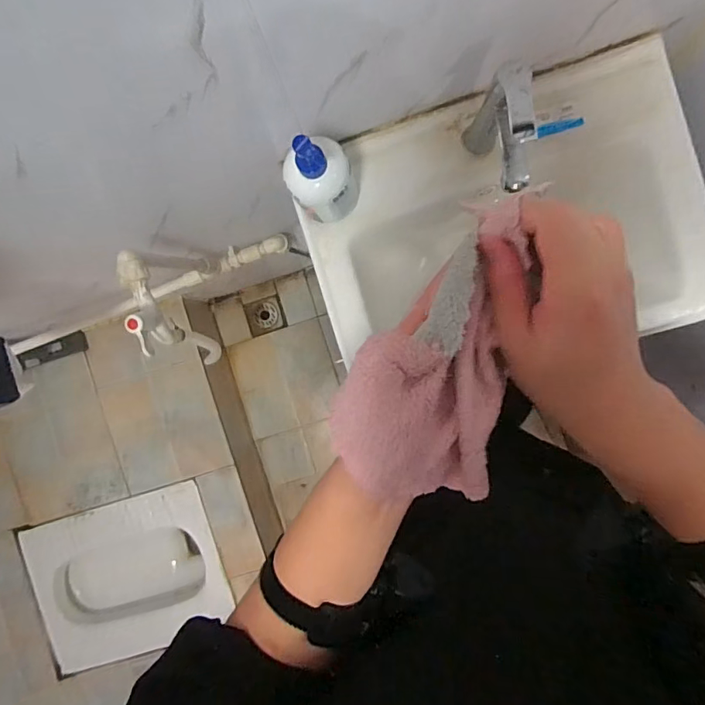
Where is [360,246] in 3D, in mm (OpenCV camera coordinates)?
(10, -141, 631)

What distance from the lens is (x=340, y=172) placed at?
20.32 inches

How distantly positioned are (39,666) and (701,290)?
1.768 metres

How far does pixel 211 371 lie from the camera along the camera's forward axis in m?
1.273

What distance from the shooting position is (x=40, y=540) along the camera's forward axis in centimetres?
131.3

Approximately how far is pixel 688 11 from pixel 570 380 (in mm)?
601

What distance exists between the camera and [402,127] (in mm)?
608

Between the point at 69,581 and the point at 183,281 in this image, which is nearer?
the point at 183,281

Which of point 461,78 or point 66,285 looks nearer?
point 461,78

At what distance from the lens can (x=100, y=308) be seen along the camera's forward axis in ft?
3.309

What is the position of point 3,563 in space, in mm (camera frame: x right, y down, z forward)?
(-936, 565, 1303)

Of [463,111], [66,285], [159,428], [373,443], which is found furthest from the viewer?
[159,428]

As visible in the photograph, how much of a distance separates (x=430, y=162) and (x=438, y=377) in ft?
1.459

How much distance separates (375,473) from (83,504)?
4.308 feet

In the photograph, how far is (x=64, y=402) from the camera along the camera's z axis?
1283mm

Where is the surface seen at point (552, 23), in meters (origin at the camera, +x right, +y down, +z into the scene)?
(0.210, -0.344, 0.491)

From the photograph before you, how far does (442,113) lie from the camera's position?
0.602m

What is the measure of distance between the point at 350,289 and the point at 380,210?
110 mm

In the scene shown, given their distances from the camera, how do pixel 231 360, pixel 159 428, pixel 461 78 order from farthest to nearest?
1. pixel 231 360
2. pixel 159 428
3. pixel 461 78

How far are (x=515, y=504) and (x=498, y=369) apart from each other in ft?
0.641

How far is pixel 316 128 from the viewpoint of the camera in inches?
21.73

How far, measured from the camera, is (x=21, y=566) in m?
1.315
